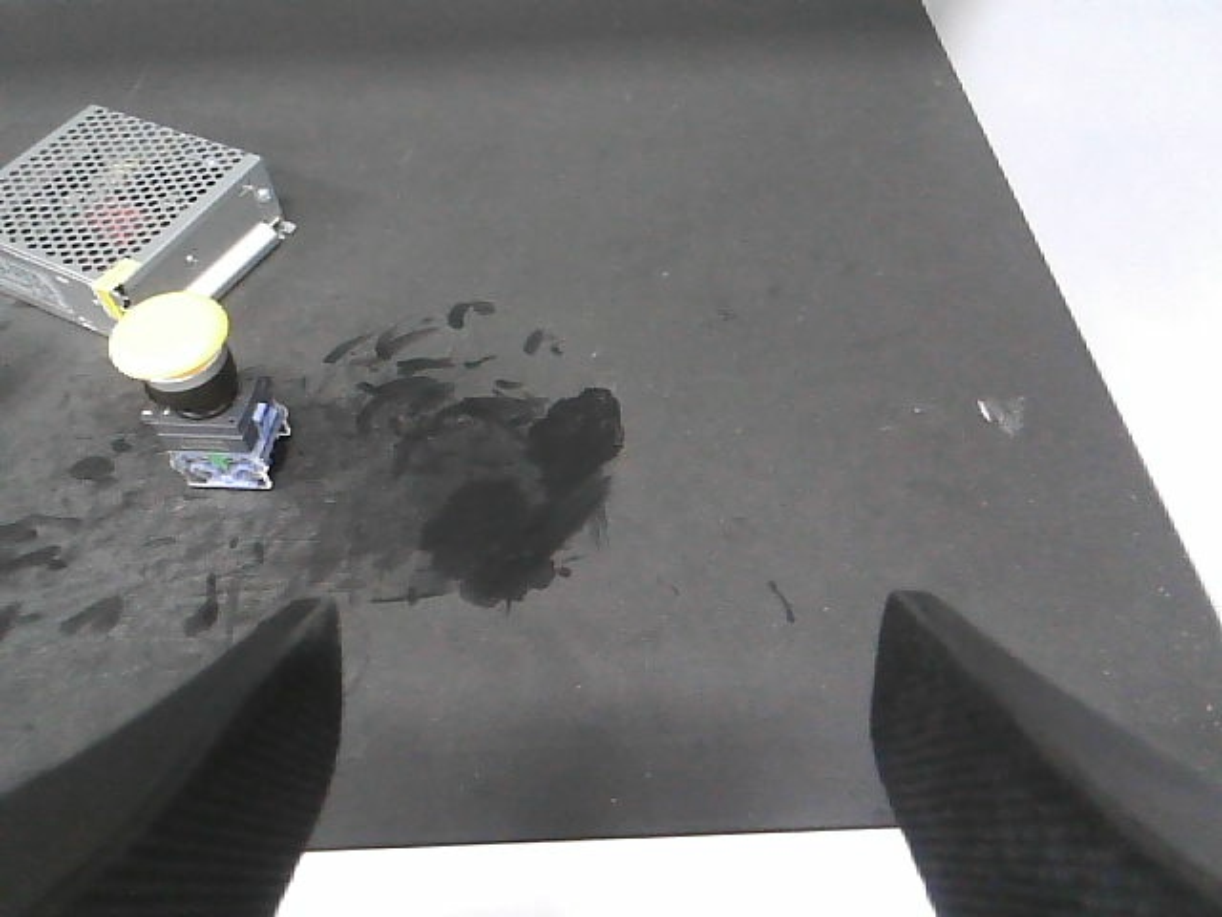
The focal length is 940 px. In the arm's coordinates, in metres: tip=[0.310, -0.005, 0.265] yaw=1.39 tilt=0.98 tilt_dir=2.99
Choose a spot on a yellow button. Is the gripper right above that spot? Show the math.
Yellow button: pixel (172, 333)
Going straight down, the gripper lands at: (623, 894)
Offset right in the image: about -0.151 m
Offset up in the image: about 0.166 m
Image right, in the arm's axes = (cos(yaw), sin(yaw)) = (cos(1.39), sin(1.39)) = (0.180, 0.984)
Image up, in the arm's axes = (-sin(yaw), cos(yaw)) = (-0.984, 0.180)
Move = offset right * image right + offset up * image up = -0.151 * (0.180, 0.984) + 0.166 * (-0.984, 0.180) = (-0.191, -0.119) m
Target = tip + move = (0.310, -0.005) + (-0.191, -0.119) = (0.119, -0.124) m
Distance to move = sqrt((-0.191)^2 + (-0.119)^2) = 0.225 m
Lined up (within 0.02 m)? 0.225 >= 0.02, so no
